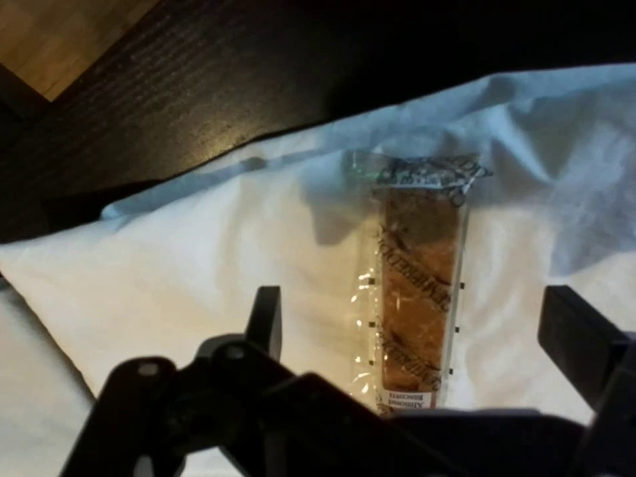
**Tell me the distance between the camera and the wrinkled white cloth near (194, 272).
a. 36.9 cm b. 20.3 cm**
b.

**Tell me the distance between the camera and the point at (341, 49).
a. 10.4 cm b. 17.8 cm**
b.

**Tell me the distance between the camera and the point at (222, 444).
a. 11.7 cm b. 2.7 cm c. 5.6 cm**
a.

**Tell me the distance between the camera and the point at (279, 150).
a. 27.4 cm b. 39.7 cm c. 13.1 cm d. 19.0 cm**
d.

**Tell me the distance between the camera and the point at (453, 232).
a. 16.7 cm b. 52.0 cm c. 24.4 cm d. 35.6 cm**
a.

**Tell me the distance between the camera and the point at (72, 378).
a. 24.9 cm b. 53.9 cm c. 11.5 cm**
a.

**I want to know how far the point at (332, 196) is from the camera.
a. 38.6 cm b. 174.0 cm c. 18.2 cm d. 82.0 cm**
c.

